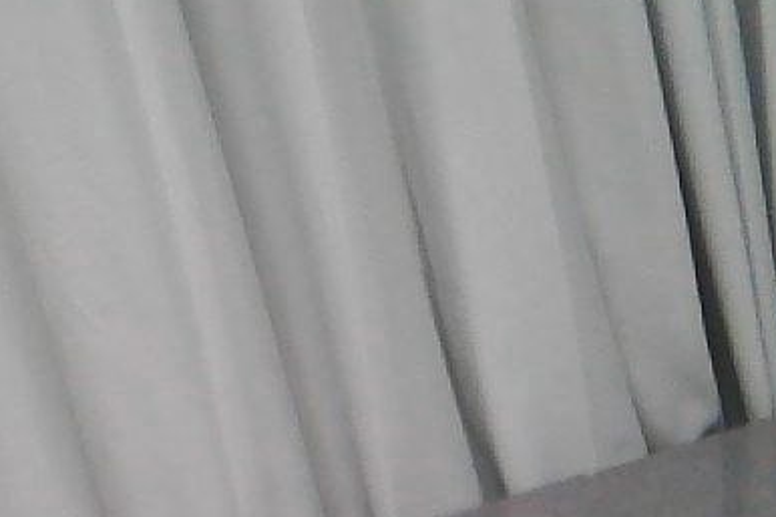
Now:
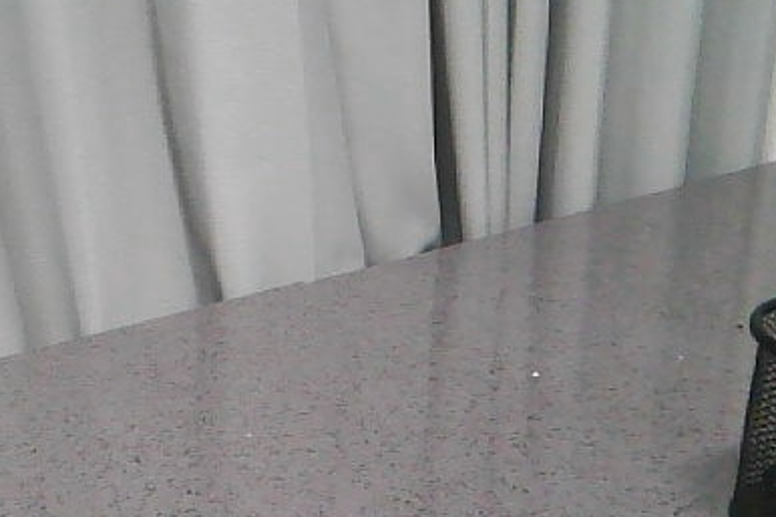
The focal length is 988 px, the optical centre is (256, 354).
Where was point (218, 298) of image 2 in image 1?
[503, 494]
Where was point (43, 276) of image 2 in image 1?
[343, 483]
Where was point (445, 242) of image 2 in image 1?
[728, 424]
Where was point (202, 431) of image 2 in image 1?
out of view
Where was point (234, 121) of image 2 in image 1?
[507, 333]
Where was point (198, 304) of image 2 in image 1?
[485, 501]
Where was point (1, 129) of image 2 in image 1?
[305, 361]
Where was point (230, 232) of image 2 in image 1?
[510, 431]
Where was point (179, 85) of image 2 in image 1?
[455, 306]
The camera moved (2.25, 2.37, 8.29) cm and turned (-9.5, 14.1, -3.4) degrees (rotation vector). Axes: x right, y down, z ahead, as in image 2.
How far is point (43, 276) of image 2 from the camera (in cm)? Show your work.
In image 1: (343, 483)
Lens distortion: small
Without the rotation = (343, 483) rotated by (9.5, -14.1, 3.4) degrees = (95, 316)
Parallax in x = 95 - 43 = 52 px
Pixels from centre = 95 - 256 = -161 px
Depth = (focal length · move right - pixels from centre · move ahead) / parallax = (988 · 2.25 - (-161) · 8.29) / 52 = (2223 - (-1334.69)) / 52 = 3557.69 / 52 = 68.4 cm
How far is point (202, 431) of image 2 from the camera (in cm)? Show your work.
In image 1: out of view, so can't triangulate
Depth by eye ≈ 55.9 cm
